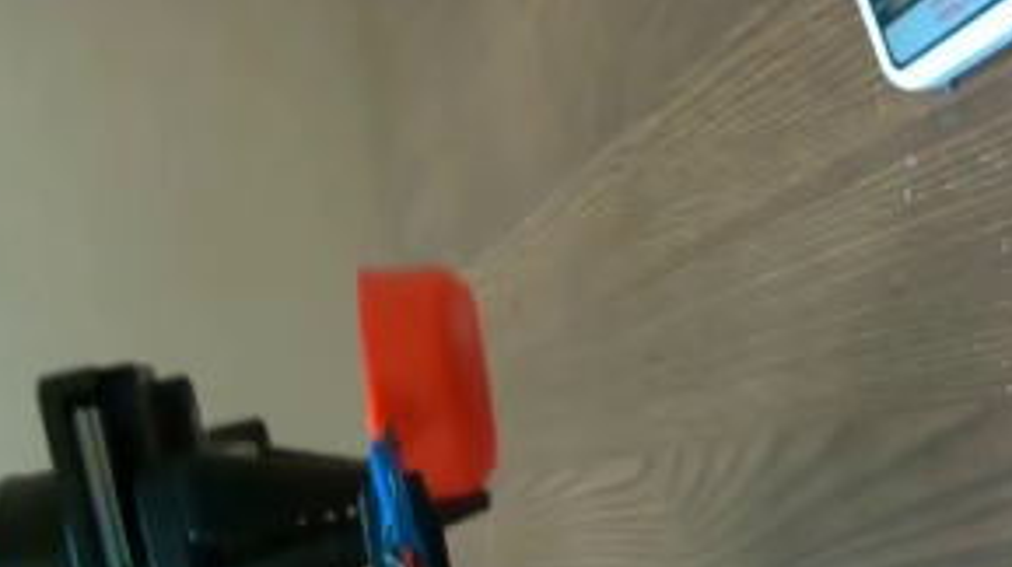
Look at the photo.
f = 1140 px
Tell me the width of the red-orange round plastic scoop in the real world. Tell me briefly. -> In reality, the red-orange round plastic scoop is 0.028 metres wide.
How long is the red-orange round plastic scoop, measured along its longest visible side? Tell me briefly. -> Physically, the red-orange round plastic scoop is about 0.057 metres in length.
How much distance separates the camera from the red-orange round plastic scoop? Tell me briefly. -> In this image, the depth of the red-orange round plastic scoop is roughly 0.271 metres.
